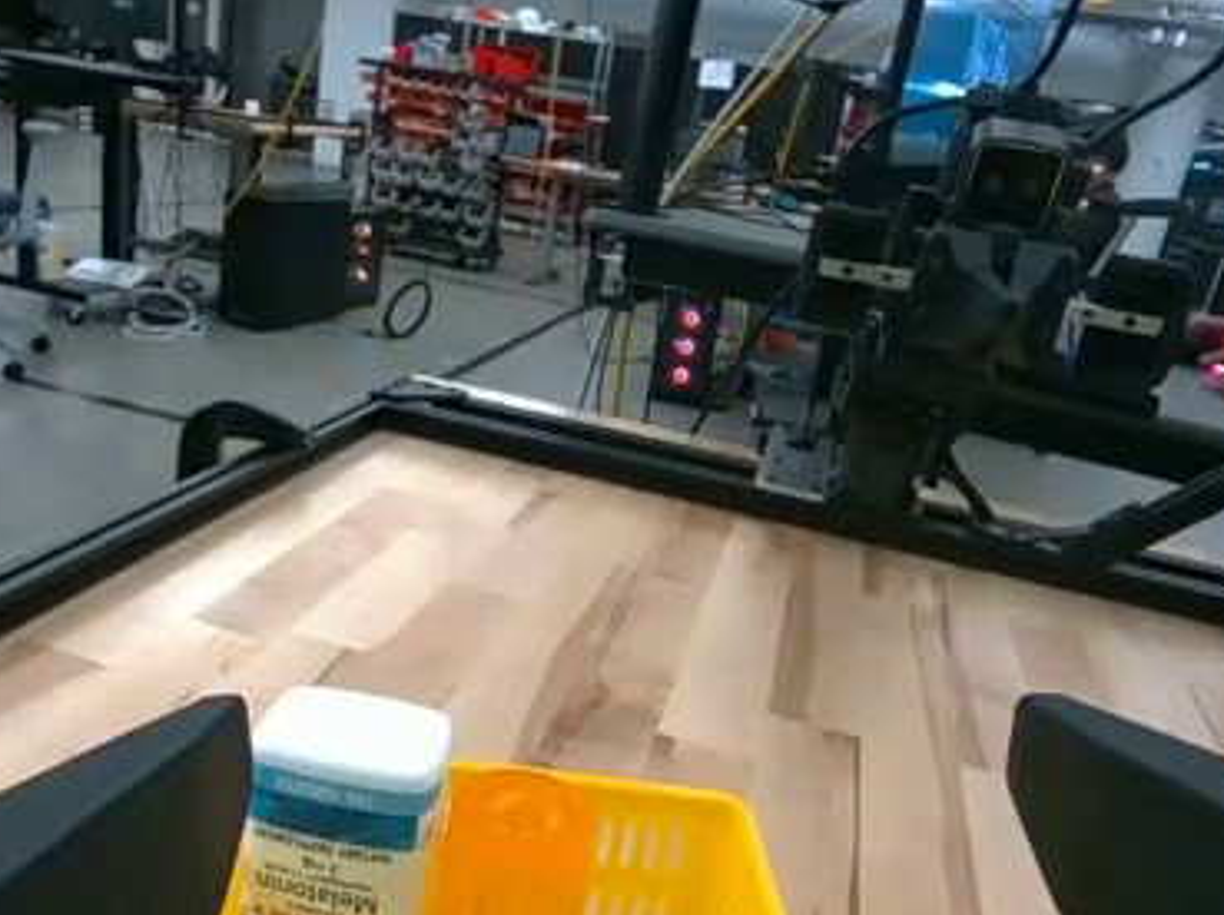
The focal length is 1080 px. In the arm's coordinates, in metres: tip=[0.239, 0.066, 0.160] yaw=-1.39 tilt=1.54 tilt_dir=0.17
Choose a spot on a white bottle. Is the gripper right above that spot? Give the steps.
White bottle: at (340, 853)
Spot straight below the gripper: below the image
Error right in the image ≈ -0.044 m
Error up in the image ≈ 0.120 m
Image right, in the arm's axes = (cos(yaw), sin(yaw)) = (cos(-1.39), sin(-1.39)) = (0.180, -0.984)
Image up, in the arm's axes = (-sin(yaw), cos(yaw)) = (0.984, 0.180)
Move = error right · image right + error up · image up = -0.044 · (0.180, -0.984) + 0.120 · (0.984, 0.180) = (0.110, 0.065) m
New position = tip + move = (0.239, 0.066) + (0.110, 0.065) = (0.349, 0.131) m
Distance to move = √(0.110² + 0.065²) = 0.128 m
Lined up (within 0.02 m)? 0.128 ≥ 0.02, so no
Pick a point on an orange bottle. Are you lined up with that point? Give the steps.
Orange bottle: at (525, 906)
Spot straight below the gripper: below the image
Error right in the image ≈ 0.005 m
Error up in the image ≈ 0.142 m
Image right, in the arm's axes = (cos(yaw), sin(yaw)) = (cos(-1.39), sin(-1.39)) = (0.180, -0.984)
Image up, in the arm's axes = (-sin(yaw), cos(yaw)) = (0.984, 0.180)
Move = error right · image right + error up · image up = 0.005 · (0.180, -0.984) + 0.142 · (0.984, 0.180) = (0.141, 0.021) m
New position = tip + move = (0.239, 0.066) + (0.141, 0.021) = (0.380, 0.087) m
Distance to move = √(0.141² + 0.021²) = 0.143 m
Lined up (within 0.02 m)? 0.143 ≥ 0.02, so no
